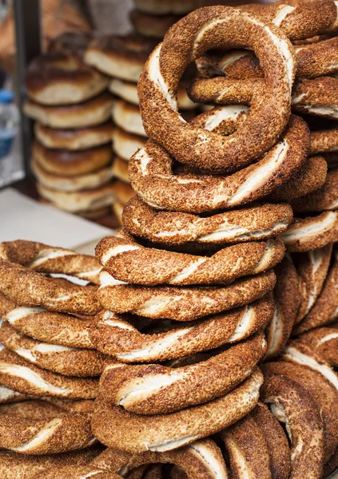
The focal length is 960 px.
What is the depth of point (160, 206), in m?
0.760
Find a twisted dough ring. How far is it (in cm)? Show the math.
Pixel: (184, 263)
Endpoints: (101, 262), (281, 259)
Size in the image = √((281 − 101)² + (262 − 259)²) = 180 px
Actual size ≈ 14.1 cm
Depth = focal length × actual size ÷ size in the image = 960 × 14.1 ÷ 180 = 75.2 cm
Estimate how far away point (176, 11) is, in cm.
136.2
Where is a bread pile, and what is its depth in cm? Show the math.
Pixel: (70, 129)
Endpoints: (59, 37), (81, 214)
Size in the image = √((81 − 59)² + (214 − 37)²) = 178 px
Actual size ≈ 26.6 cm
Depth = focal length × actual size ÷ size in the image = 960 × 26.6 ÷ 178 = 143.5 cm
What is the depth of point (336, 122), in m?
0.840
